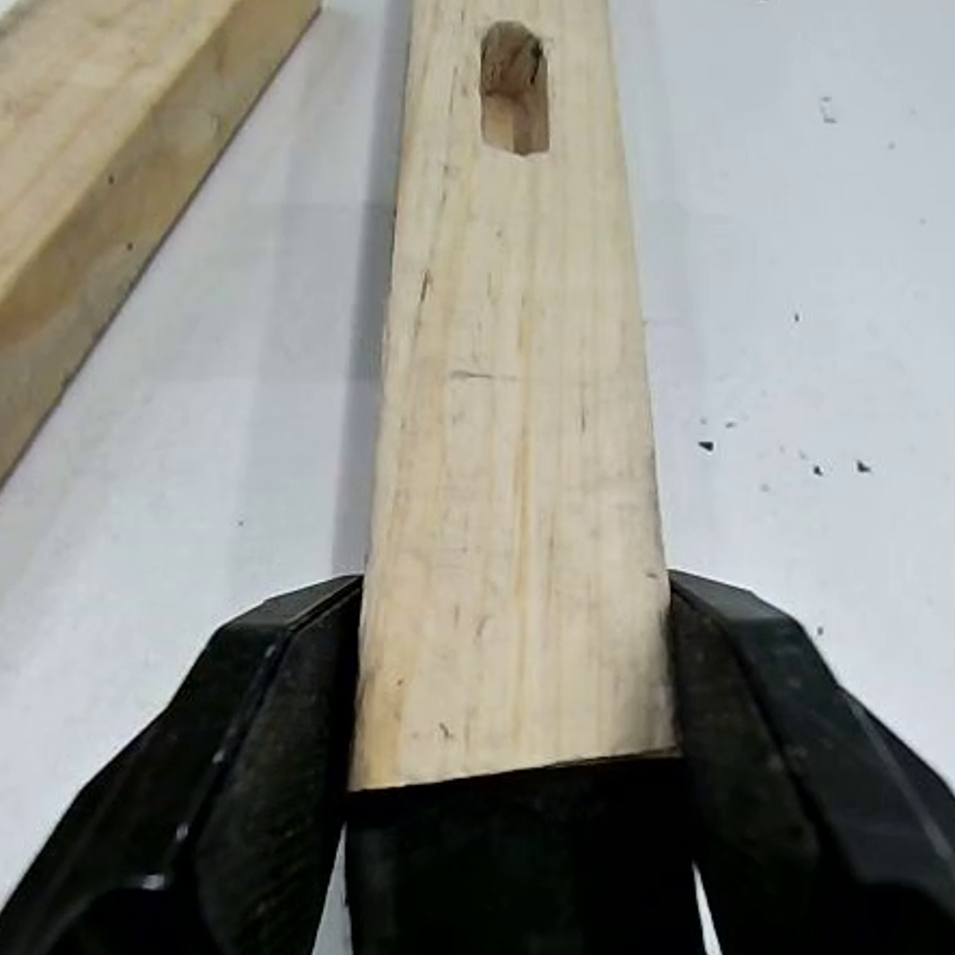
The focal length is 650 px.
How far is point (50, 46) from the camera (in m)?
0.127
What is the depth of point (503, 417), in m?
0.096
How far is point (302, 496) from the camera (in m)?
0.119
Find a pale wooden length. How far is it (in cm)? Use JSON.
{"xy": [518, 591], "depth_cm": 8.5}
